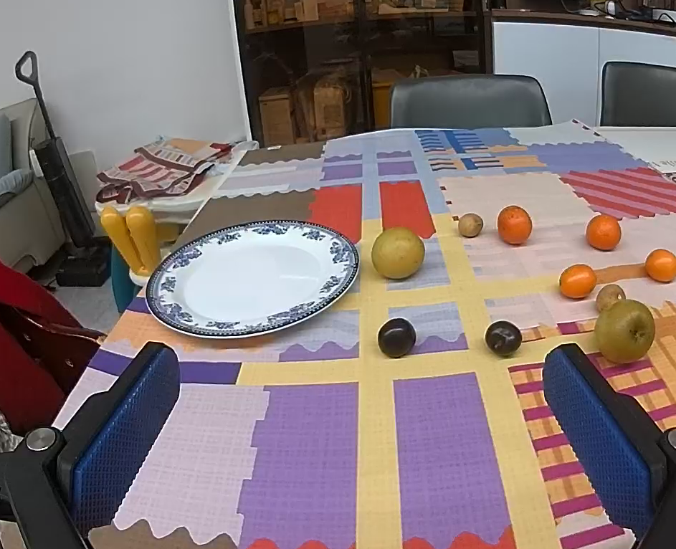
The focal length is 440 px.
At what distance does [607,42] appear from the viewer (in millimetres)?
1103

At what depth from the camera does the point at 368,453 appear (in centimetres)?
26.2

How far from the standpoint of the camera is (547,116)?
2.811 feet

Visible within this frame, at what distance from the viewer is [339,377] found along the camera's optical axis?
32.1 cm

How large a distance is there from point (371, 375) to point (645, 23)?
1554 millimetres

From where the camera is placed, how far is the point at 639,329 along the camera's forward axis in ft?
0.858

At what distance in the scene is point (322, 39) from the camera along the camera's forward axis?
1340mm

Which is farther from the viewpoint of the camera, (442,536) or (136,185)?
(136,185)

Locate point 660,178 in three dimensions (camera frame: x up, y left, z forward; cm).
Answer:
(13.5, -50.4, 54.3)

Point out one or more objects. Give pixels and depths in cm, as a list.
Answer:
- blue-rimmed white plate (324,269): 43.5 cm
- small brown fruit (471,223): 45.9 cm
- patchwork tablecloth (324,451): 26.7 cm
- yellow-green pear (397,252): 39.7 cm

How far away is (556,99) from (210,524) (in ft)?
4.795

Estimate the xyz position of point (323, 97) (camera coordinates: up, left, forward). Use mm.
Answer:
(625, 56, 1479)

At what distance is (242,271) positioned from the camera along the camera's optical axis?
17.93 inches

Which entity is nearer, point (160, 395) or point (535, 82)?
point (160, 395)

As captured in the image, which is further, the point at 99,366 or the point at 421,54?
the point at 421,54

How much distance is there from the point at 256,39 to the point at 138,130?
0.770 m

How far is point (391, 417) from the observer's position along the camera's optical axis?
0.283m

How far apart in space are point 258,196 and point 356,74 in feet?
3.158
